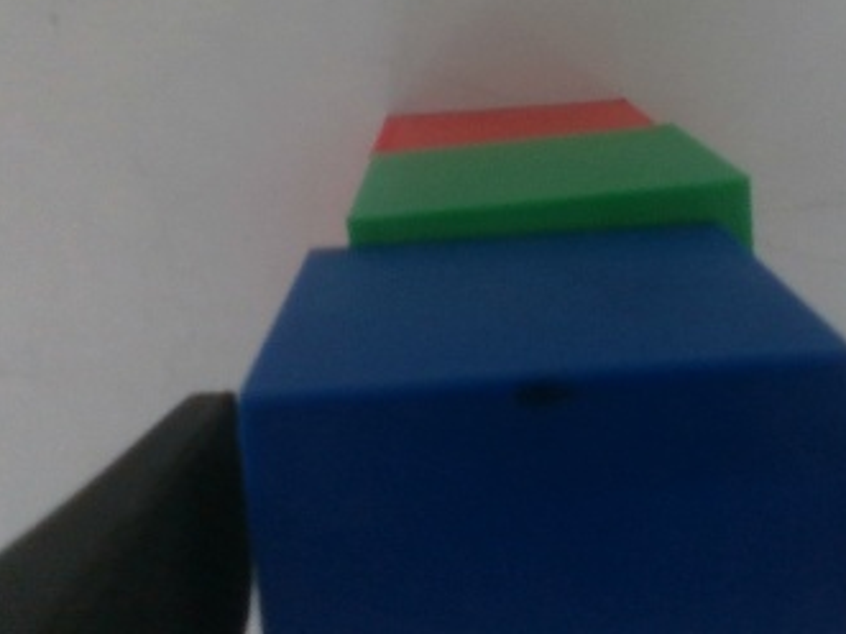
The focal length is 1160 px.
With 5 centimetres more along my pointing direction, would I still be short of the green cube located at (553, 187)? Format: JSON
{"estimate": true}
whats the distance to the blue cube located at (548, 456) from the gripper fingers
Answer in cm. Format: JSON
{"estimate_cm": 0.6}
